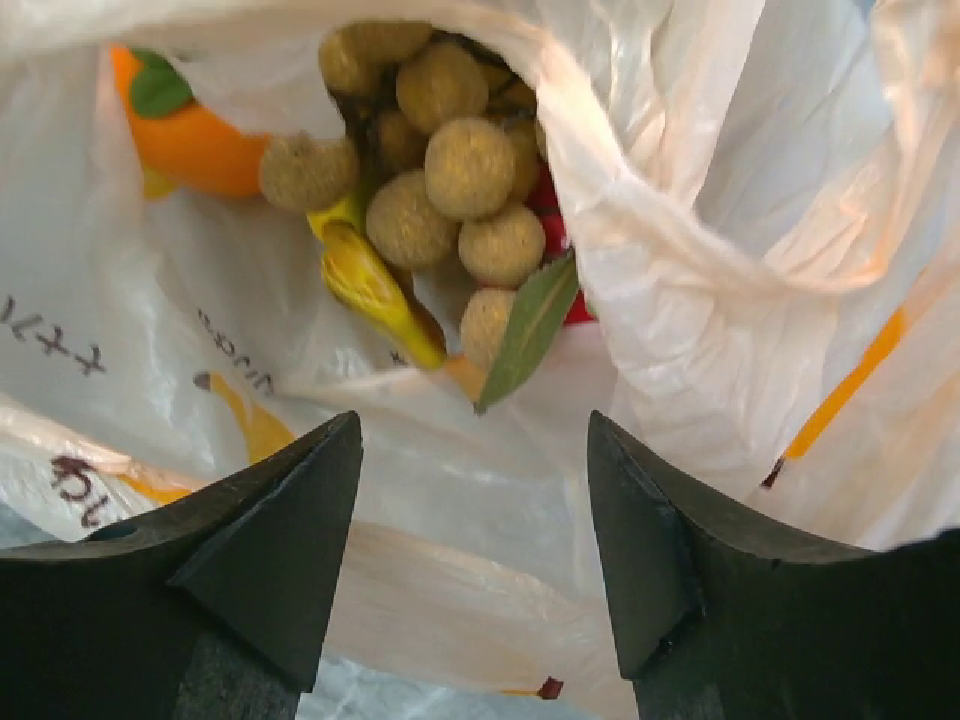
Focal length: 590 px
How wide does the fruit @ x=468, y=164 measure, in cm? 2.3 cm
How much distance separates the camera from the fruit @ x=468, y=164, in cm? 14.5 cm
